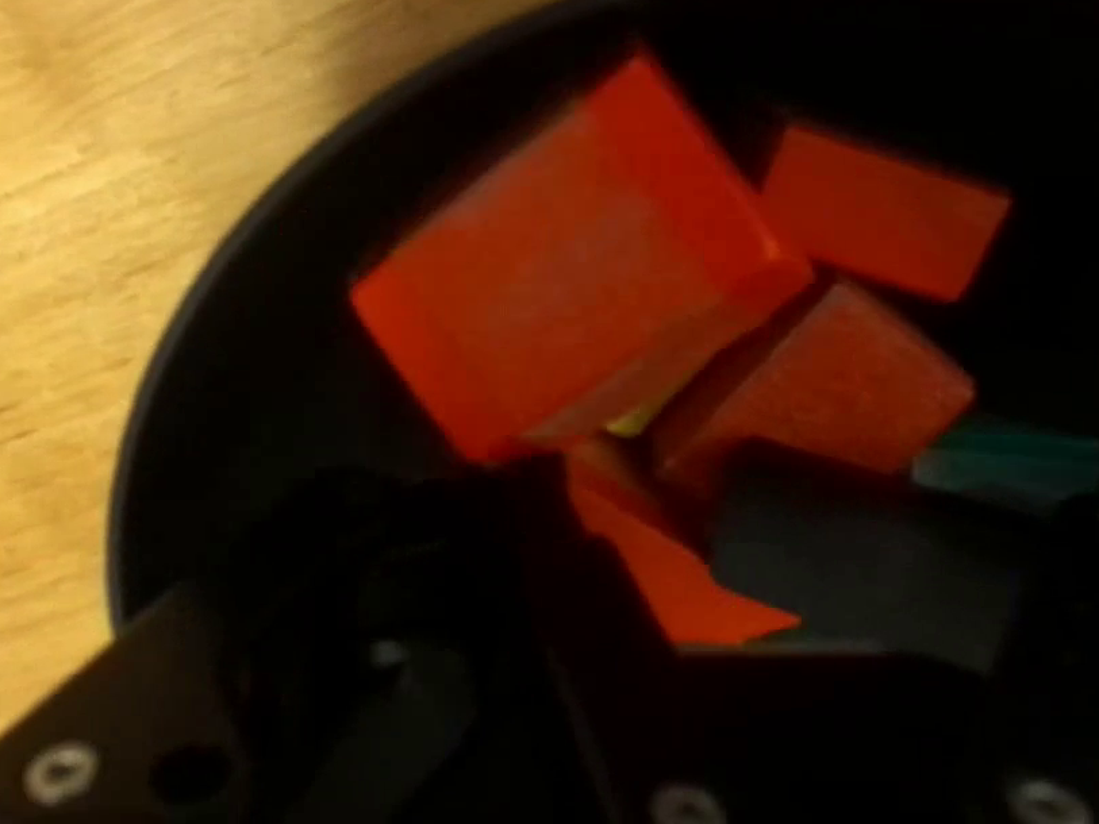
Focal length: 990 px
Input: the orange-red block @ (880,214) how wide
Use m. Tell me briefly.
Output: roughly 0.016 meters
Input: Give an estimate of the overall length of the orange-red block @ (880,214). Use m. Tell me briefly.
Output: Somewhere around 0.033 meters.
Input: Compute the norm of the vector from the orange-red block @ (880,214) to the large red block @ (844,389). Use m. Tell me briefly.
Output: 0.025 meters or so.
